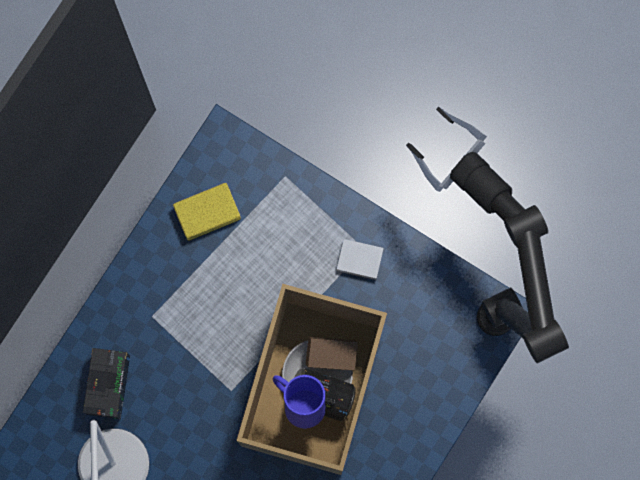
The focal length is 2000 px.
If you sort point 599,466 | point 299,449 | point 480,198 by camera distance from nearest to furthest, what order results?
point 480,198
point 299,449
point 599,466

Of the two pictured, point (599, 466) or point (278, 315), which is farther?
point (599, 466)

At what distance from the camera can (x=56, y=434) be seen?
12.648 ft

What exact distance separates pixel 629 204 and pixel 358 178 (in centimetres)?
61.9

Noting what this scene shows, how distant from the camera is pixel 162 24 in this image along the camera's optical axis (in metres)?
4.606

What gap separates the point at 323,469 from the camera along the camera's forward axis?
381.9 centimetres

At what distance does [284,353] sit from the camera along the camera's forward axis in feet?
12.711

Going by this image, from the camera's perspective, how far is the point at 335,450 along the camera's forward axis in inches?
151.42

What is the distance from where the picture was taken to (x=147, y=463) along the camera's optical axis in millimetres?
3831

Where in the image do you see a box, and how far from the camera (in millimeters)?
(331, 353), 3797 millimeters

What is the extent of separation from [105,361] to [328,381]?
0.428 m

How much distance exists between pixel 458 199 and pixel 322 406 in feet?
3.409

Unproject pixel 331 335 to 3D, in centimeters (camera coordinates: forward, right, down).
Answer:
(387.9, 2.2, 18.5)

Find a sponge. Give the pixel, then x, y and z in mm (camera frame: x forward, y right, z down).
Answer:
[207,211], at (3879, -218, -55)

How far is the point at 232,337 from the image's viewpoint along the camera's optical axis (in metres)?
3.882

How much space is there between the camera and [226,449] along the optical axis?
151.59 inches

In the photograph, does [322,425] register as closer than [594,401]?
Yes

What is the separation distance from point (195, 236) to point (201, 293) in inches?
4.40

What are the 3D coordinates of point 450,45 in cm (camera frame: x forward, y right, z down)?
(459.7, 30.0, -44.8)
